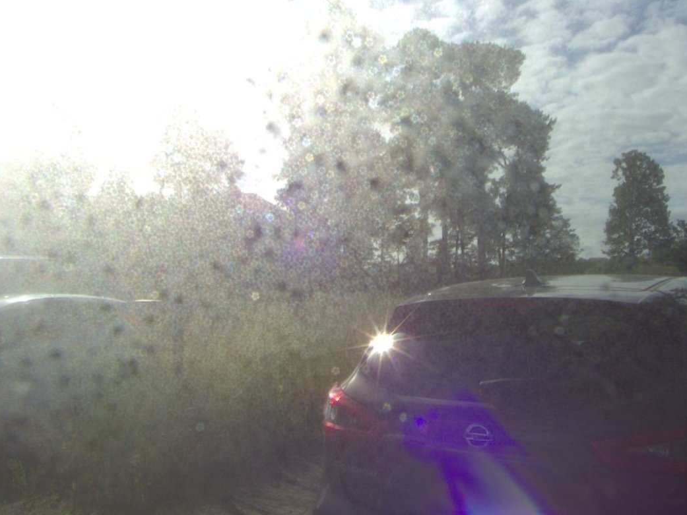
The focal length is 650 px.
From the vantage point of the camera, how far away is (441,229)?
55.3m

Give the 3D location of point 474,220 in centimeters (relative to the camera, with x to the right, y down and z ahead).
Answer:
(1128, -303, 5559)

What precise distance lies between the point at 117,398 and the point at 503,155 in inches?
1780

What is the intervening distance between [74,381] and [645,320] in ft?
20.9

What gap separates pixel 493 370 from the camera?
3.95m

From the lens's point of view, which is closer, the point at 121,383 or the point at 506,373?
the point at 506,373

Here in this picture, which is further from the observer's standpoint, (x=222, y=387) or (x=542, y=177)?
(x=542, y=177)

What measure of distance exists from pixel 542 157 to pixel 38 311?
44.8m

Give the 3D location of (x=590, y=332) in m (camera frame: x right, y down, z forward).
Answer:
(0.92, 0.27, 2.41)

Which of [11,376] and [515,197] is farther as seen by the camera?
[515,197]

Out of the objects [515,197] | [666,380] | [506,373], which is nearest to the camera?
[666,380]

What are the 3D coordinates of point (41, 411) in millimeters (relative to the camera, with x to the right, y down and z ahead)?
(-3206, 1573, 6852)

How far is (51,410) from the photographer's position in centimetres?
692

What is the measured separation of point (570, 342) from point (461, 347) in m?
0.74

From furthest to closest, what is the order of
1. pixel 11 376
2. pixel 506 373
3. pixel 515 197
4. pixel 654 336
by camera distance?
pixel 515 197, pixel 11 376, pixel 506 373, pixel 654 336

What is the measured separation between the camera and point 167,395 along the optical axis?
5.76m

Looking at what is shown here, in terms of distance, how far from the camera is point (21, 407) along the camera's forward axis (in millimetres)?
6601

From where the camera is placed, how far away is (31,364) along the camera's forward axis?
22.1 feet

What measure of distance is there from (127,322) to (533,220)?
135 ft

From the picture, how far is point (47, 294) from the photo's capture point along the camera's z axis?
24.1ft

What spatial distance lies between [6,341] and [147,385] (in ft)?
9.09

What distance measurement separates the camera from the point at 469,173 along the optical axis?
153 ft

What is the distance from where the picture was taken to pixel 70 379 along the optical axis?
23.3ft
